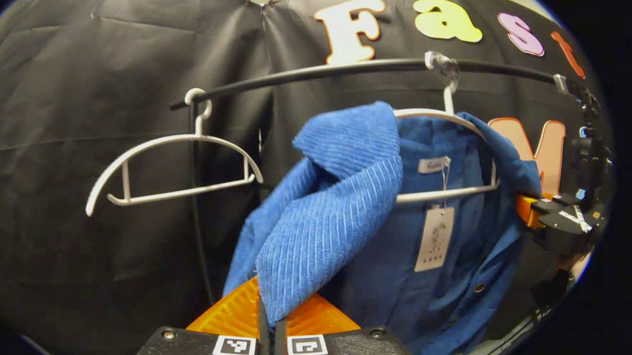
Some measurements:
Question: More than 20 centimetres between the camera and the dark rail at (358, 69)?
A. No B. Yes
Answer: B

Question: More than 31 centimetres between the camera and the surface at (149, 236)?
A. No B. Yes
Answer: B

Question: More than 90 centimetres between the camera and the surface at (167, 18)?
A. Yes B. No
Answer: B

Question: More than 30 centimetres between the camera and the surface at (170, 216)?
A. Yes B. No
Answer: A

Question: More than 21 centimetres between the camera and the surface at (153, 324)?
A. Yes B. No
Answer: A

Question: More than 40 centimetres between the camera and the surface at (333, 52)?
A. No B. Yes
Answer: B

